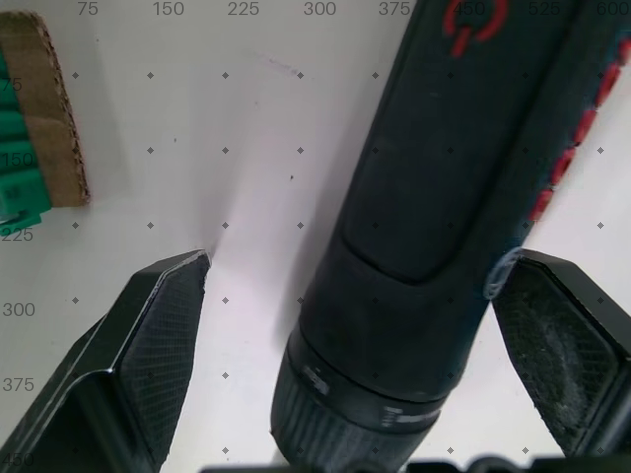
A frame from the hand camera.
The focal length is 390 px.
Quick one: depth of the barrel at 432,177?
7.3 cm.
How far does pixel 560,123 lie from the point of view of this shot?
6.6 cm.
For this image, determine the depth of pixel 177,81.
9.4 cm.
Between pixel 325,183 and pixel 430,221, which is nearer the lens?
Pixel 430,221.
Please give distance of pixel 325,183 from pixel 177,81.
4.4 cm.
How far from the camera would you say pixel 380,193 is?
7.9 cm.
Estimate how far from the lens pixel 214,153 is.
10.0 cm.
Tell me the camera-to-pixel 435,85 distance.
7.0 cm.
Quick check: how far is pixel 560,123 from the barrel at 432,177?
2.3 cm.
